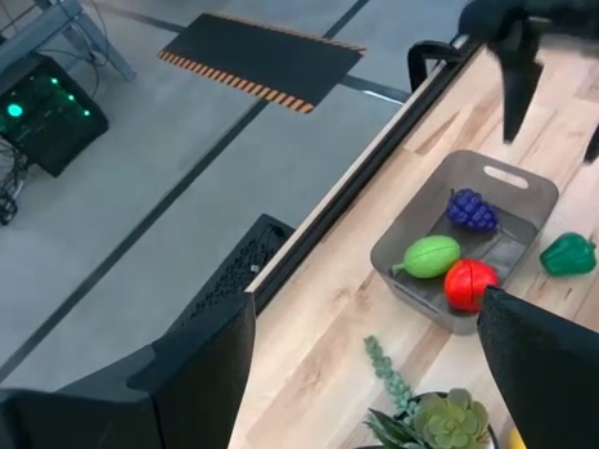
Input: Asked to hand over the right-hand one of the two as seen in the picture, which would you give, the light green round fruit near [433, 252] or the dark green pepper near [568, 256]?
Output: the dark green pepper
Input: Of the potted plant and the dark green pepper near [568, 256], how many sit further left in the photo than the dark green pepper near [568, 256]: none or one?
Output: one
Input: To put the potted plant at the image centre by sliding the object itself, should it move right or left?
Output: left
